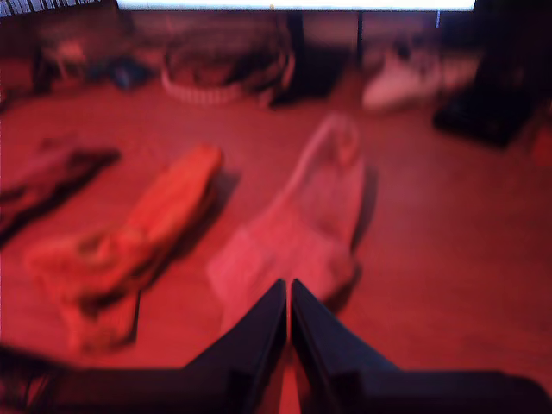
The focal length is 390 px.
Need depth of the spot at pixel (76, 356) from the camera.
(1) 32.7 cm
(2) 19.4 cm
(1)
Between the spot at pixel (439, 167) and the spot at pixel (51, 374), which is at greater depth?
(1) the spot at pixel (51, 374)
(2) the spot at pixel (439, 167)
(2)
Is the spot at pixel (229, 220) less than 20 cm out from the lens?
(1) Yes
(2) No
(2)
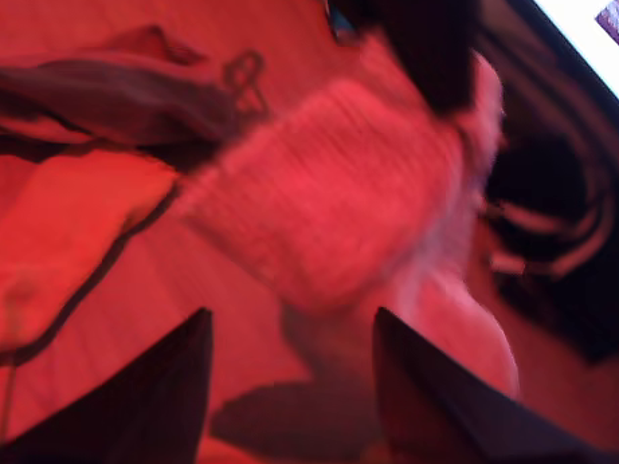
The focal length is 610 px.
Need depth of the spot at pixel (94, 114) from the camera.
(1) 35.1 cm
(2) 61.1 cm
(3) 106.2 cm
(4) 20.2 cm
(1)
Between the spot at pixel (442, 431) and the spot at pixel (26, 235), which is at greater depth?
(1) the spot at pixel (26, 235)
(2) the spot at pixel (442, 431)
(1)
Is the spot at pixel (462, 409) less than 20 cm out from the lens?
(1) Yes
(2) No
(1)
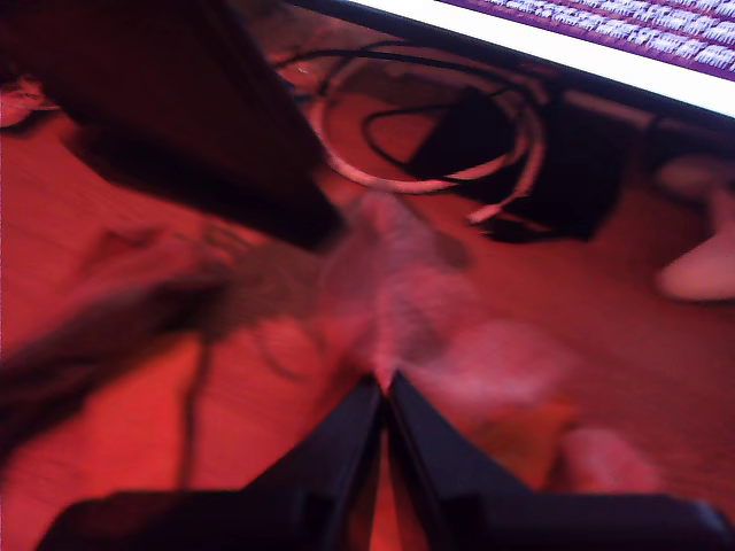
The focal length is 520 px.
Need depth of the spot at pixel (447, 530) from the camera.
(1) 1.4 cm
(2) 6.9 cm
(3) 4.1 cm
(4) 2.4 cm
(2)
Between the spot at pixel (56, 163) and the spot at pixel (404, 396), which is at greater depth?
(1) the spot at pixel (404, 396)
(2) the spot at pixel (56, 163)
(2)
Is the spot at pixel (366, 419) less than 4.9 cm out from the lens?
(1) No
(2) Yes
(1)
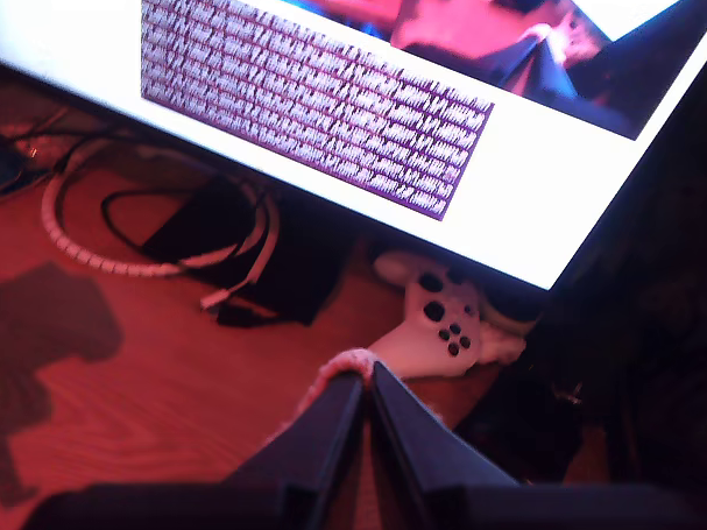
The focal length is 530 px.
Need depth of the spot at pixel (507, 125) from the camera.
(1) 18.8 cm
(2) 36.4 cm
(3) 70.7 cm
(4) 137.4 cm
(2)
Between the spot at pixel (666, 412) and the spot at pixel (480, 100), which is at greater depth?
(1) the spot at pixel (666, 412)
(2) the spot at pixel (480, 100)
(1)
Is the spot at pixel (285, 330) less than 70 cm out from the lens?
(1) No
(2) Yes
(2)
